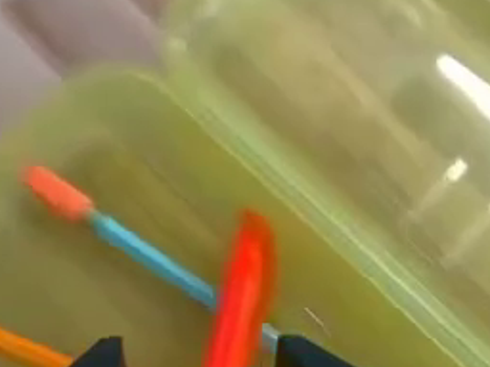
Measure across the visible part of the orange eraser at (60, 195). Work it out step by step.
Physical span ≈ 2.7 cm
Endpoints: (26, 170), (86, 215)
Span in the image = √((86 − 26)² + (215 − 170)²) = 75 px
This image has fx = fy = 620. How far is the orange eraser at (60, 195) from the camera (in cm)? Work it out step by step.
Depth = focal length × physical span ÷ span in the image = 620 × 2.7 ÷ 75 = 22.3 cm
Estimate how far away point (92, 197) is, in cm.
23.1
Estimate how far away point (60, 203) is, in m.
0.221
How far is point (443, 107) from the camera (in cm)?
24.6
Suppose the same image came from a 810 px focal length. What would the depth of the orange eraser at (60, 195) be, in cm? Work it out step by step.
Depth = focal length × physical span ÷ span in the image = 810 × 2.7 ÷ 75 = 29.2 cm
